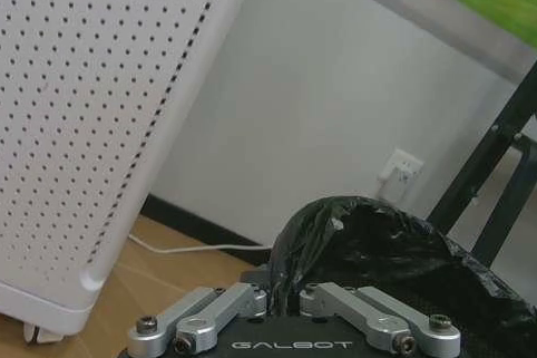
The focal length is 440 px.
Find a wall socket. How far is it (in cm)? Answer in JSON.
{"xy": [403, 166], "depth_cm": 106.5}
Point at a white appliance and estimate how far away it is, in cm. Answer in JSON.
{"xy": [61, 31], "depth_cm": 45.1}
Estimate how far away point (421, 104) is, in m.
1.028
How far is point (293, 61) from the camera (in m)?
0.986
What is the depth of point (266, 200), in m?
1.091
